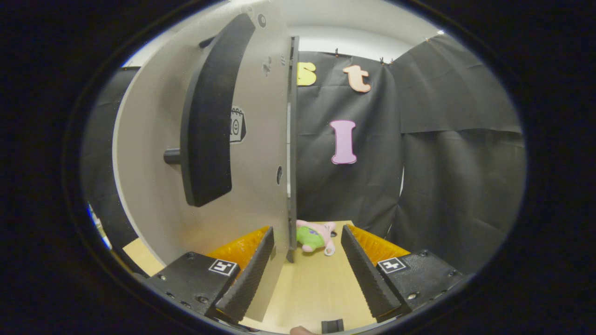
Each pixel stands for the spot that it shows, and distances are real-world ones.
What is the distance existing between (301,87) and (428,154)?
0.921 m

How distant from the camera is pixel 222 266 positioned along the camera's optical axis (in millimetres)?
60

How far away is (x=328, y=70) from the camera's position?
821mm

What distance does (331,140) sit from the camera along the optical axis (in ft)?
2.969

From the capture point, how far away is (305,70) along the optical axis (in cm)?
82.1

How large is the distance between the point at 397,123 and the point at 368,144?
286 millimetres

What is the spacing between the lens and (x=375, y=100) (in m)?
0.823

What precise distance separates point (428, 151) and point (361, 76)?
73.4 cm

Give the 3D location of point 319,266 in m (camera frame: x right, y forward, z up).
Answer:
(0.063, 0.446, -0.421)

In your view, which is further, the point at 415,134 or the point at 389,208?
the point at 389,208

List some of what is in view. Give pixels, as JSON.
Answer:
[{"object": "small black-and-white sticker", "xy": [238, 124]}, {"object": "long black handle", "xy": [209, 117]}, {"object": "light grey shoe cabinet door", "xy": [153, 154]}, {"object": "wooden table", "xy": [316, 288]}]

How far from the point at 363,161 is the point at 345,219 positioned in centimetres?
49.2

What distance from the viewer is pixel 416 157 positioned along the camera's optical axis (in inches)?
28.55

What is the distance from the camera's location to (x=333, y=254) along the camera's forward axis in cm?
51.4

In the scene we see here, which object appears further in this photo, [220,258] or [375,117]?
[375,117]

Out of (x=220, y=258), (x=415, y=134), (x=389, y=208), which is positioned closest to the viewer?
(x=220, y=258)

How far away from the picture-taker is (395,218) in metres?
0.911

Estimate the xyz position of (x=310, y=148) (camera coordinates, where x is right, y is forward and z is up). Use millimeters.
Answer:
(52, 916, 146)
